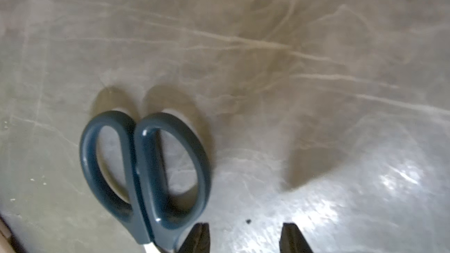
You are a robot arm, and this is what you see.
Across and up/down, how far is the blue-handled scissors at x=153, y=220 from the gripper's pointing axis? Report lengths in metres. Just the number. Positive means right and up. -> -0.048, -0.023
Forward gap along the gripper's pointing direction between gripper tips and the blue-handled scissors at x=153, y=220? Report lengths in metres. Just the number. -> 0.024
